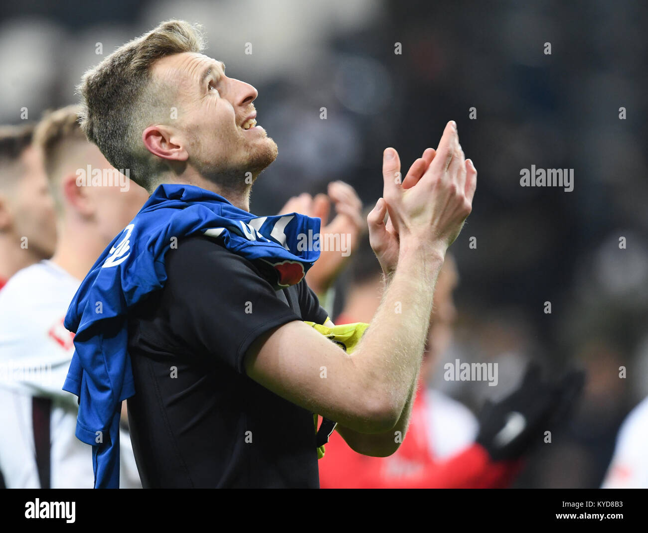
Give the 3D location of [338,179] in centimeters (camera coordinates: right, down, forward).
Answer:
(6, -36, 513)

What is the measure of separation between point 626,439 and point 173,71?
3.51 metres

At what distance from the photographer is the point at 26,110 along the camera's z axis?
477 cm

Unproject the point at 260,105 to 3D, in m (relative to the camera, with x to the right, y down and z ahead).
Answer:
(-0.26, -0.66, 5.14)

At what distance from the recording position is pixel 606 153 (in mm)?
5883

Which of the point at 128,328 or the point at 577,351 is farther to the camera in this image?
the point at 577,351

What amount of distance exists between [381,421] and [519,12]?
428 cm

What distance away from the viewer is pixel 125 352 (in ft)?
5.80

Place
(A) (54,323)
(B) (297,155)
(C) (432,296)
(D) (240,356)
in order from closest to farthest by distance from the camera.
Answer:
(D) (240,356), (C) (432,296), (A) (54,323), (B) (297,155)

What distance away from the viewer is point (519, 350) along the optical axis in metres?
5.43

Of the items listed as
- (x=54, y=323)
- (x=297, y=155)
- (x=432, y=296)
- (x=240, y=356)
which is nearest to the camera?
(x=240, y=356)

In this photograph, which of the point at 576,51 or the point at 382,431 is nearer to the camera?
the point at 382,431

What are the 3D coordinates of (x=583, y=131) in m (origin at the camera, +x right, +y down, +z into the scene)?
(1.20, -0.63, 5.81)

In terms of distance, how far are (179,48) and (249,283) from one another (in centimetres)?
84

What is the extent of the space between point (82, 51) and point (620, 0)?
2558mm

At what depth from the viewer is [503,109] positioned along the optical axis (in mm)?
5758

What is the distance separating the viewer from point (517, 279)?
5.56 m

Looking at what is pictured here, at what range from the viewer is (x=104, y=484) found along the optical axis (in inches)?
73.5

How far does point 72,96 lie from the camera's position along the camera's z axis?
478 centimetres

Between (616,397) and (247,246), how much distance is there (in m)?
3.96

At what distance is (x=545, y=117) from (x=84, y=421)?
167 inches

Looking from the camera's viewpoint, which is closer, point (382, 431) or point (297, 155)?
point (382, 431)

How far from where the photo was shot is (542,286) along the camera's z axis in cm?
558
